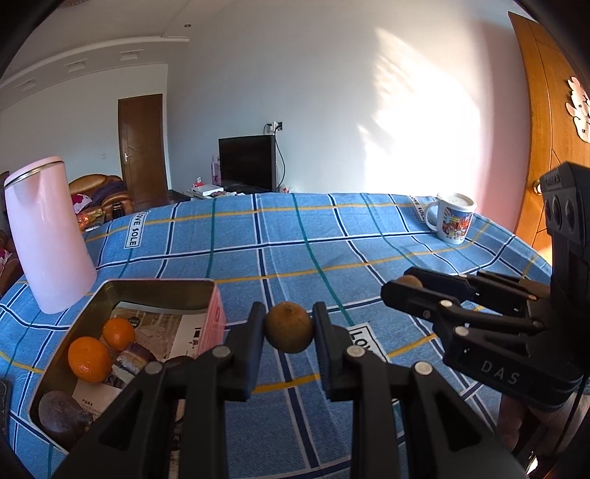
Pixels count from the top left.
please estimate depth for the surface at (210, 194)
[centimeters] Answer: about 197.4cm
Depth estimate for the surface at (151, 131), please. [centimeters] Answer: about 311.8cm
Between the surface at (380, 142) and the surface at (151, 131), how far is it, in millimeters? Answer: about 3963mm
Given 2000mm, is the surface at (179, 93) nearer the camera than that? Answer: nope
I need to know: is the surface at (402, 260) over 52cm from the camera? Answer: nope
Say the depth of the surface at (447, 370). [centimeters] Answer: about 15.3cm
